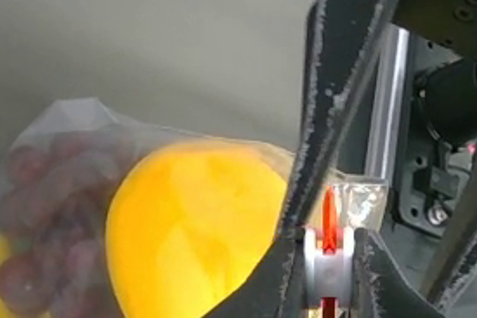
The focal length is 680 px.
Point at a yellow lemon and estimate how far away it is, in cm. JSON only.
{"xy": [195, 211], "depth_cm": 21.4}
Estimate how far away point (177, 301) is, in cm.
20.6
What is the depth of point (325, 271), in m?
0.127
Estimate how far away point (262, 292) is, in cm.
10.5
